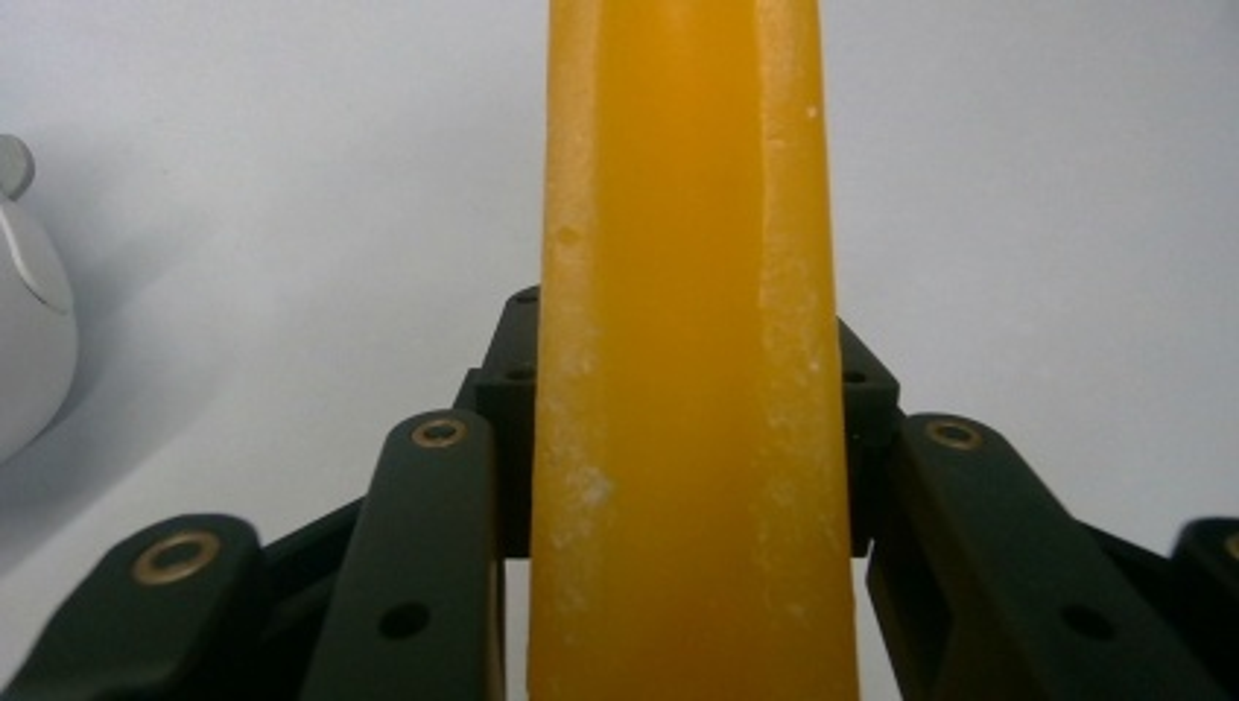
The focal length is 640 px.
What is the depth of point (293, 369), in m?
0.20
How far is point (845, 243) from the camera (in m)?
0.22
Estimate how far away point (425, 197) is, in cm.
21.6
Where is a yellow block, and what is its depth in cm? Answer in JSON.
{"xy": [694, 582], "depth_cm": 6.8}
